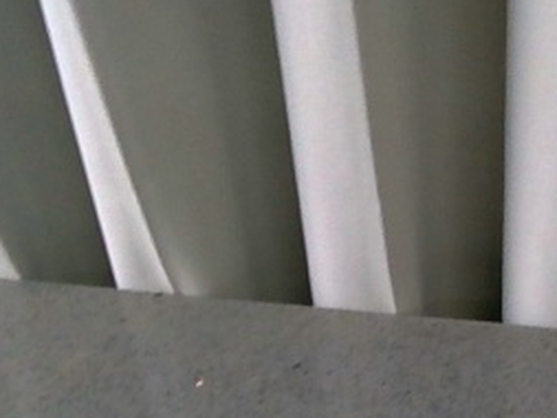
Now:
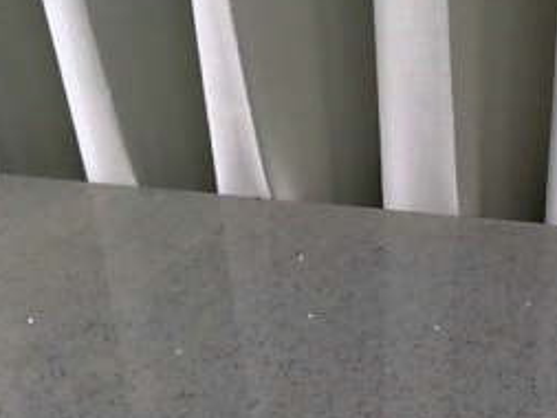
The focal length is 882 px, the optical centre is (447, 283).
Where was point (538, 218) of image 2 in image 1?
[492, 315]
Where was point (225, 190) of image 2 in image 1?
[123, 284]
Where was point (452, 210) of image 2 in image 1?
[387, 307]
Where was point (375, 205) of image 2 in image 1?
[299, 300]
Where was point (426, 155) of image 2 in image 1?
[352, 247]
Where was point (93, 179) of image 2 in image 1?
out of view
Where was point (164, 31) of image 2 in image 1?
[34, 104]
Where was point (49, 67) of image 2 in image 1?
out of view
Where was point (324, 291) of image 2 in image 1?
out of view
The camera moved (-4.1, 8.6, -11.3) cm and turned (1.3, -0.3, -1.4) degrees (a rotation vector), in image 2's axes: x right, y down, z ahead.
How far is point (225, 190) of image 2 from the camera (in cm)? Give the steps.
In image 1: (123, 284)
Lens distortion: small
Corrected for the turn = (123, 284) rotated by (-1.3, 0.3, 1.4) degrees = (128, 296)
Shift in y = 296 - 190 = 106 px
Pixels from centre = 296 - 283 = 13 px
Depth = (focal length * move down - pixels from centre * move ahead) / shift = (882 * 8.6 - 13 * (-11.3)) / 106 = (7585.2 - (-146.9)) / 106 = 7732.1 / 106 = 72.9 cm
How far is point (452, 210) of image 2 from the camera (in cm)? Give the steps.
In image 1: (387, 307)
Lens distortion: small
Corrected for the turn = (387, 307) rotated by (-1.3, 0.3, 1.4) degrees = (391, 326)
Shift in y = 326 - 210 = 116 px
Pixels from centre = 326 - 283 = 43 px
Depth = (focal length * move down - pixels from centre * move ahead) / shift = (882 * 8.6 - 43 * (-11.3)) / 116 = (7585.2 - (-485.9)) / 116 = 8071.1 / 116 = 69.6 cm
